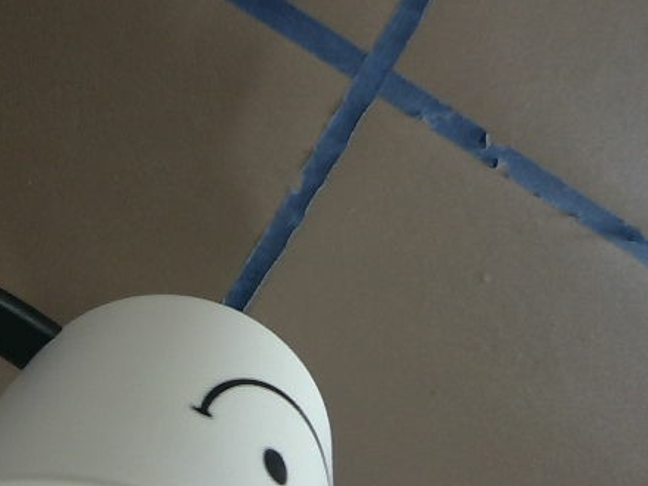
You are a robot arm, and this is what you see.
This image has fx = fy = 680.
How far does the point at (x=149, y=143) lie from the point of view of this shot? Tell me briefly.
=> The camera is 20.9 centimetres from the point at (x=149, y=143).
At which pixel can you see the mug, and how far away, in centimetres? It may not be in the frame, in which case answer "None".
=> (x=173, y=442), 10.4 centimetres
how far away is the point at (x=168, y=277) from the point at (x=43, y=248)
Tell me briefly.
=> It's about 4.1 centimetres.
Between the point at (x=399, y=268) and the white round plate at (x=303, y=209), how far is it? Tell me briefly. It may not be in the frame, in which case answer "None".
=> None
